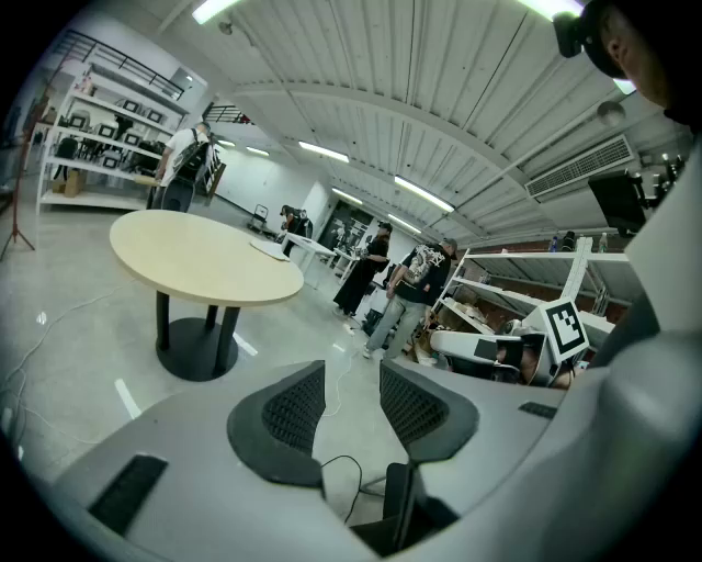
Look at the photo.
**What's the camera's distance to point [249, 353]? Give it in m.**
~1.11 m

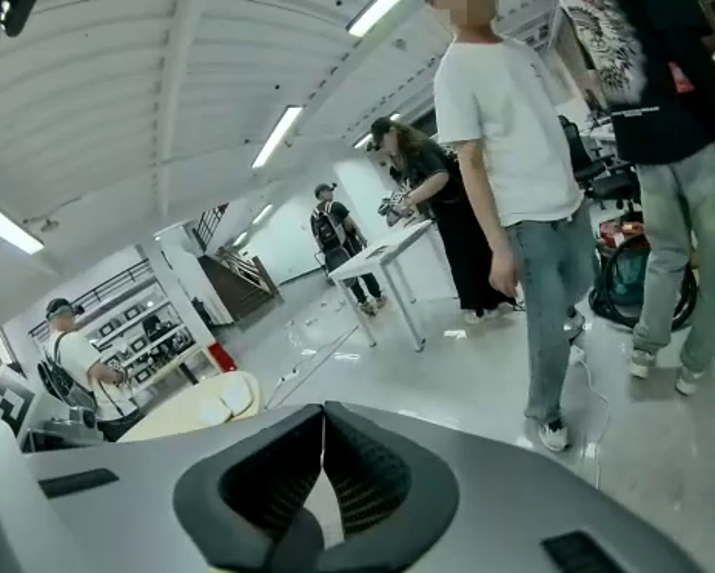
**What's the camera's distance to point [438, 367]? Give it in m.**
~1.51 m

